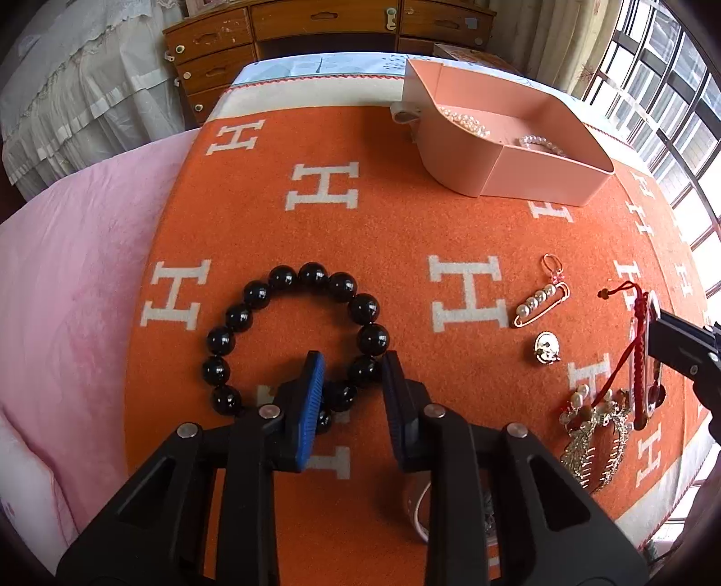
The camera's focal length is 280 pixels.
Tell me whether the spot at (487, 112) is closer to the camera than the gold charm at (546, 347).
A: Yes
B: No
B: No

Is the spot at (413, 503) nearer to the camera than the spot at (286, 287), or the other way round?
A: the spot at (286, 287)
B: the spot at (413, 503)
B: the spot at (413, 503)

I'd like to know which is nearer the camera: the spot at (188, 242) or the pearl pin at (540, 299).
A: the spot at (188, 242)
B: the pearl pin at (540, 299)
B: the pearl pin at (540, 299)

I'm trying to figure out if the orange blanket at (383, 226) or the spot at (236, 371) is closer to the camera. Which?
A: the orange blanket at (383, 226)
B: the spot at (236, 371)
B: the spot at (236, 371)

